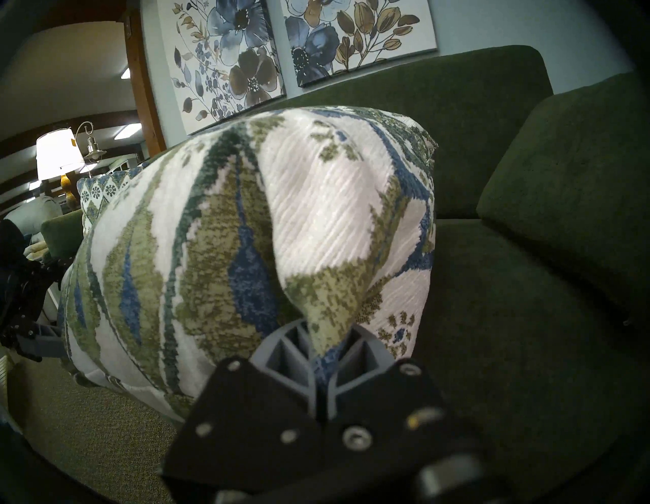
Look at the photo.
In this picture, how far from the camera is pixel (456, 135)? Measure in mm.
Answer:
541 mm or so.
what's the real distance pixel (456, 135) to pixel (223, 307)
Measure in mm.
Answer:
About 638 mm.
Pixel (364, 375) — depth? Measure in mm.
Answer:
The depth is 74 mm.
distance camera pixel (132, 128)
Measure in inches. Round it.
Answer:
It's roughly 177 in from the lens.
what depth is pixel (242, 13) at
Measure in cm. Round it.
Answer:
Roughly 102 cm.
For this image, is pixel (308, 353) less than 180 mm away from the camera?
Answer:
Yes.
